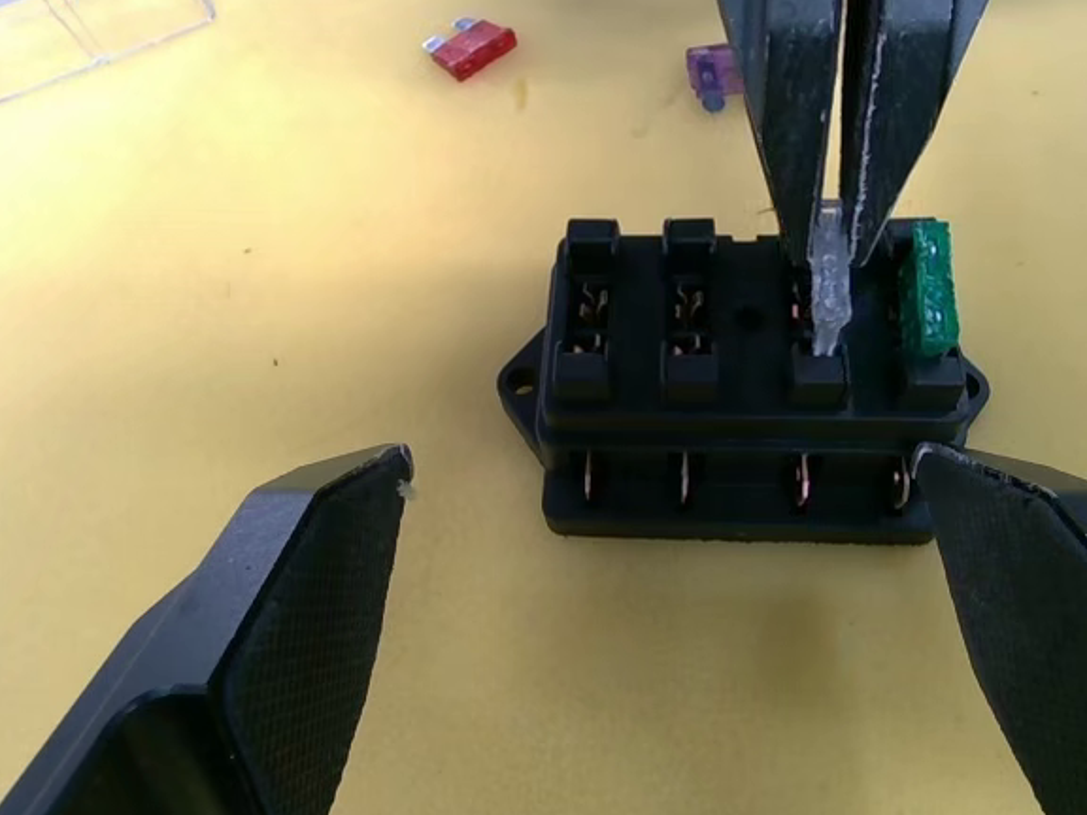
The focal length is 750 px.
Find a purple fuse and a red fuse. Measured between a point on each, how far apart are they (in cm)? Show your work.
Purple fuse: at (716, 80), depth ≈ 16.5 cm
Red fuse: at (482, 42), depth ≈ 18.0 cm
Difference in the image plane ≈ 5.7 cm
Depth difference = 18.0 - 16.5 = 1.5 cm
Distance = √(difference in the image plane² + depth difference²) = √(5.7² + 1.5²) = 5.9 cm
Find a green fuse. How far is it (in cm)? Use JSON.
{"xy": [925, 278], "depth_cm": 9.9}
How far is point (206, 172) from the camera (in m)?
0.17
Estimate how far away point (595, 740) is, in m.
0.11
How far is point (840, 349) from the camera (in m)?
0.10
